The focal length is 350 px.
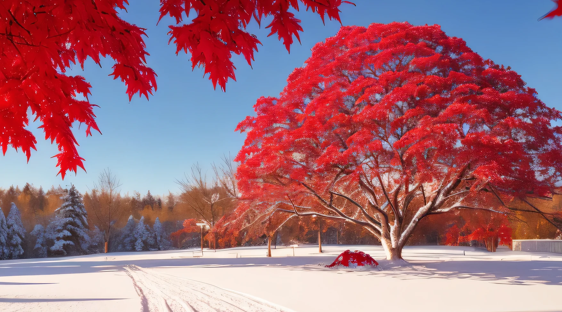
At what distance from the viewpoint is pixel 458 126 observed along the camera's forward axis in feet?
27.7

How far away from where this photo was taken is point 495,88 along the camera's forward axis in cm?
1036

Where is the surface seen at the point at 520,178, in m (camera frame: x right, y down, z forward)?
(6.26, 0.59, 8.92)

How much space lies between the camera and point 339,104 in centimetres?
1062

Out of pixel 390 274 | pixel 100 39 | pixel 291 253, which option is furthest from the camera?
pixel 291 253

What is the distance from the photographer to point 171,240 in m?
35.8

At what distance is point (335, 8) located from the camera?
217cm

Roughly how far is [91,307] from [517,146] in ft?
29.9

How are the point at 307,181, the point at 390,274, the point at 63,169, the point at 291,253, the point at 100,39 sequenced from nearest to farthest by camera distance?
the point at 100,39 → the point at 63,169 → the point at 390,274 → the point at 307,181 → the point at 291,253

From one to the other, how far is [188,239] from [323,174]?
27.7 m

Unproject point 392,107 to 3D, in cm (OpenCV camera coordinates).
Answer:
(331, -143, 1029)

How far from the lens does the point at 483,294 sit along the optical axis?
6.31 metres

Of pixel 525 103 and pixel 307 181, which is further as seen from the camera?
pixel 307 181

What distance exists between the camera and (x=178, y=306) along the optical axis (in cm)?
571

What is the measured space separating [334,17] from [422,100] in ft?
27.4

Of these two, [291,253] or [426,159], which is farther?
[291,253]

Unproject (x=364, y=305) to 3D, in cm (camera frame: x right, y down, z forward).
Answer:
(130, 232, 545)

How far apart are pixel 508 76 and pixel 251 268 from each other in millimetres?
9908

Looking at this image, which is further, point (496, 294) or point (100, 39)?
point (496, 294)

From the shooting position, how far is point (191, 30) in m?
2.03

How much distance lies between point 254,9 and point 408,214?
74.0 feet

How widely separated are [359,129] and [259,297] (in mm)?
5487

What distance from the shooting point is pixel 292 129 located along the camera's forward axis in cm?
1141
